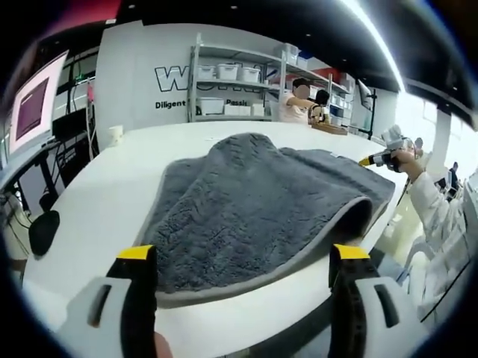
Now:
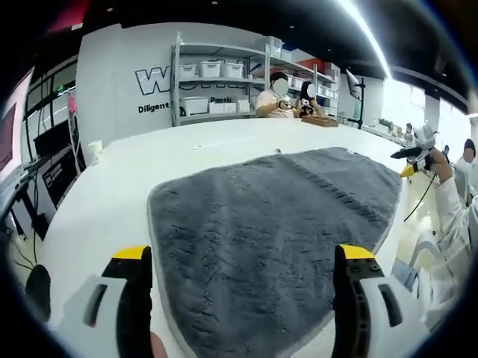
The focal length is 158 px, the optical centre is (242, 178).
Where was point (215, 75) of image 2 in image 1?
[232, 78]
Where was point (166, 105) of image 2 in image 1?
[182, 103]
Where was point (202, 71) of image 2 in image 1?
[219, 73]
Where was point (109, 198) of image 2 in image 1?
[128, 169]
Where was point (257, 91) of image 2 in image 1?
[272, 96]
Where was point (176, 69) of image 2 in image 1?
[195, 69]
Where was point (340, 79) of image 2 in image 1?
[355, 90]
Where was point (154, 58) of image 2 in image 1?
[174, 57]
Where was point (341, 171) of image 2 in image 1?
[337, 166]
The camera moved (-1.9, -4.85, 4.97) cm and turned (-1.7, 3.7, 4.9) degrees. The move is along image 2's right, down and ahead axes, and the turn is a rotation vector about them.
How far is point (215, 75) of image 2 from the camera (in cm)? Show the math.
Match in image 1: (232, 78)
Lens distortion: too large to triangulate
Estimated depth ≈ 188.8 cm
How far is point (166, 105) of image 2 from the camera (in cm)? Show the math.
Match in image 1: (182, 103)
Lens distortion: too large to triangulate
Estimated depth ≈ 219.7 cm
